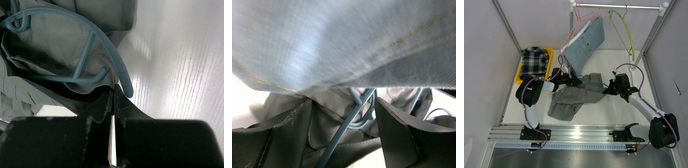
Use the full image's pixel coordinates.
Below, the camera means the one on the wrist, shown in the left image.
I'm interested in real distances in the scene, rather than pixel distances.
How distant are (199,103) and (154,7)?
171 mm

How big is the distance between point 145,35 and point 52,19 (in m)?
0.157

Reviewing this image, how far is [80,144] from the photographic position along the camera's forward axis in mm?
37

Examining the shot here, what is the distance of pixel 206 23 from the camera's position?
0.642ft

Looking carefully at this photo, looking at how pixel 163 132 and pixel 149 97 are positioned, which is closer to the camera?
pixel 163 132

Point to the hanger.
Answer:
[84,54]

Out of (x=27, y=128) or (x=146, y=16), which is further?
(x=146, y=16)

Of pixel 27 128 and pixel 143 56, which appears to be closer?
pixel 27 128

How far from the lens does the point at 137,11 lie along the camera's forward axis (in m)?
0.222

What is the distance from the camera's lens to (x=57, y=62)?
0.247 meters

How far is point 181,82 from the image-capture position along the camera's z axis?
0.218 meters

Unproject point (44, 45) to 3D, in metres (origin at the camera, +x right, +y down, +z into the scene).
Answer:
(-0.128, -0.068, 0.247)

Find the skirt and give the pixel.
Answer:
(52, 45)

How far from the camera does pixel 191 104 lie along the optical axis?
21.8cm

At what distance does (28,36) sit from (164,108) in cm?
27.9

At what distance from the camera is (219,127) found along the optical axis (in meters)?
0.210

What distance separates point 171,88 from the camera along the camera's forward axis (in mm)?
225

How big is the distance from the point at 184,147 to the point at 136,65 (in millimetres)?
209

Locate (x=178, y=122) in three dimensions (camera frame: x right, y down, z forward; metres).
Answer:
(0.019, 0.012, 0.039)
